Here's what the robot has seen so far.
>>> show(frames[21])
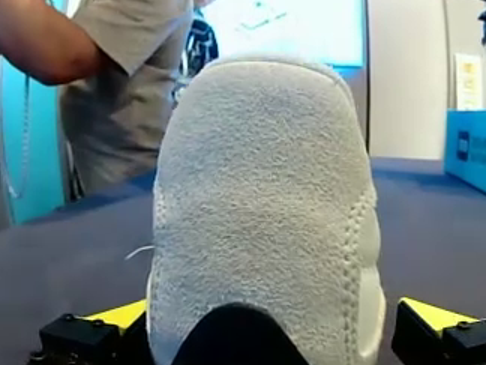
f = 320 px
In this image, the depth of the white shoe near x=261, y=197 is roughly 0.057 m.
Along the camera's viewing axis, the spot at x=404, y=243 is 0.257 m out.
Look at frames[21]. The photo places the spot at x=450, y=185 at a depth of 0.475 m.
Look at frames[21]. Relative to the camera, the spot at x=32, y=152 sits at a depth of 2.042 m.
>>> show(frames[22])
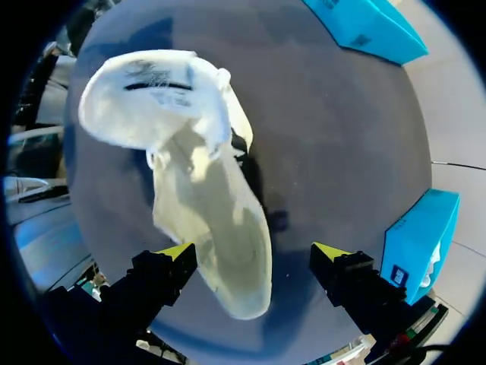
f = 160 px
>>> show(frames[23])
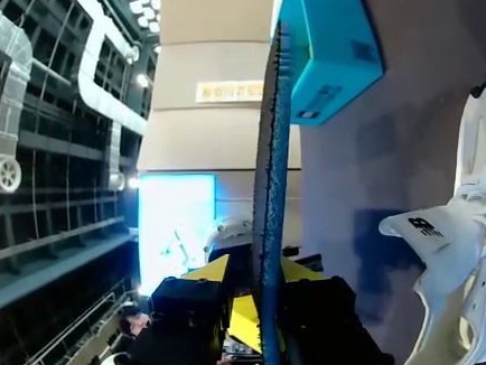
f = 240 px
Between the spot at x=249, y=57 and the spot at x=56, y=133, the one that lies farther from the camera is the spot at x=56, y=133.
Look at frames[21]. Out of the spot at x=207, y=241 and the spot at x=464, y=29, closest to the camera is the spot at x=207, y=241.
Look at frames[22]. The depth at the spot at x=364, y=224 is 0.246 m.
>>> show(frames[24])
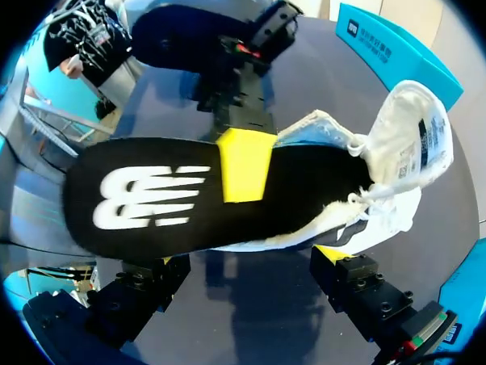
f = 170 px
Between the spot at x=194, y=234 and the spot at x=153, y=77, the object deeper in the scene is the spot at x=153, y=77.
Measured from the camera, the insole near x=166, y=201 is 0.072 m away.
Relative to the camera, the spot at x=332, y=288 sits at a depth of 0.068 m.
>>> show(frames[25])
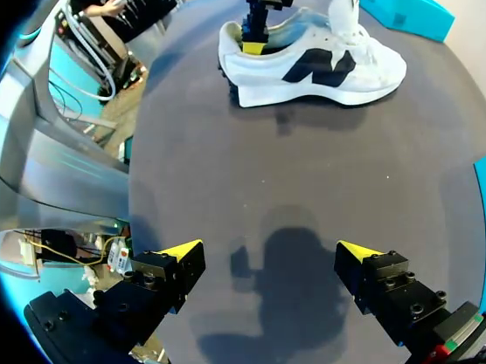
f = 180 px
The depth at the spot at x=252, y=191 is 0.230 m.
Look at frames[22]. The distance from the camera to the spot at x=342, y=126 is 0.216 m.
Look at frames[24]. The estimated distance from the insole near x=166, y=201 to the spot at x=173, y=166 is 0.017 m.
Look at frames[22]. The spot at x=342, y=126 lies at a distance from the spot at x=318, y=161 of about 0.077 m.
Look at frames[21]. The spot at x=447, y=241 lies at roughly 0.254 m from the camera.
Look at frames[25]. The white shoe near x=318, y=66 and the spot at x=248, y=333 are 0.358 m apart.
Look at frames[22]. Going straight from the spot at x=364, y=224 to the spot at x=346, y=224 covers 0.050 m.
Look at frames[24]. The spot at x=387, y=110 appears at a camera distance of 0.076 m.
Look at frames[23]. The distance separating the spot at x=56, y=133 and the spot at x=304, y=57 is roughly 5.589 m.
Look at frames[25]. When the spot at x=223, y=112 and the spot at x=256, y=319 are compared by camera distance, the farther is the spot at x=223, y=112.
